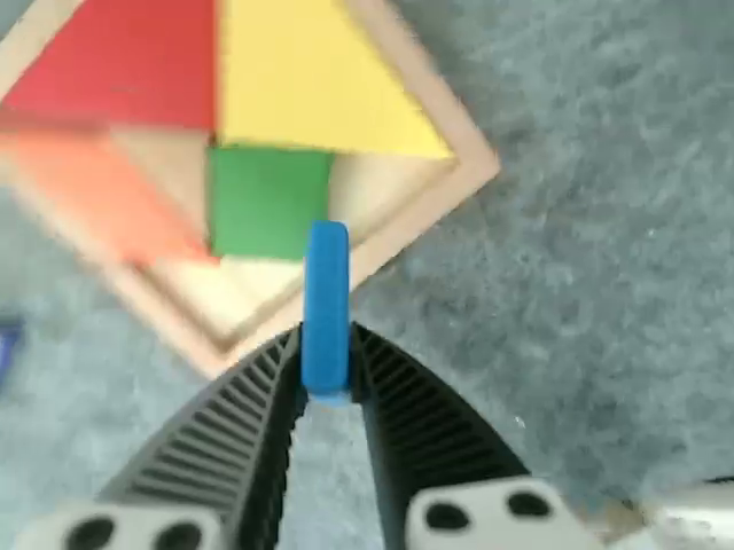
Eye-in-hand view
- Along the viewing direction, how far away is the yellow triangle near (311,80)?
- roughly 0.151 meters
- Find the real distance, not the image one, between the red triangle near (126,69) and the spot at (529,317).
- roughly 0.151 meters
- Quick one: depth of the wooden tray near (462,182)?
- roughly 0.159 meters
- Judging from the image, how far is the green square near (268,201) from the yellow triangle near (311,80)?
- roughly 0.038 meters
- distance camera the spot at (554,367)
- roughly 0.189 meters
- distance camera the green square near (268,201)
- roughly 0.164 meters
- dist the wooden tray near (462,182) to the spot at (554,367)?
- roughly 0.079 meters
